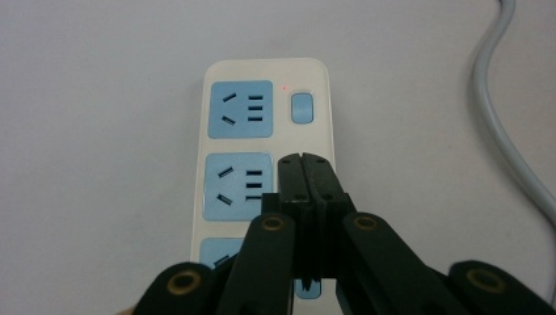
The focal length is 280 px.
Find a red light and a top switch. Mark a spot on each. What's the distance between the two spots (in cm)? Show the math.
Red light: pixel (283, 87), depth ≈ 15.7 cm
Top switch: pixel (302, 109), depth ≈ 15.2 cm
Gap in the image plane ≈ 1.6 cm
Depth gap = 15.7 - 15.2 = 0.5 cm
Straight-line distance = √(gap in the image plane² + depth gap²) = √(1.6² + 0.5²) = 1.7 cm
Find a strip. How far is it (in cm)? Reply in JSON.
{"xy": [262, 72], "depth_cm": 16.0}
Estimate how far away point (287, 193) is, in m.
0.09
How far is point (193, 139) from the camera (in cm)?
18.0
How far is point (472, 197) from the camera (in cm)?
16.3
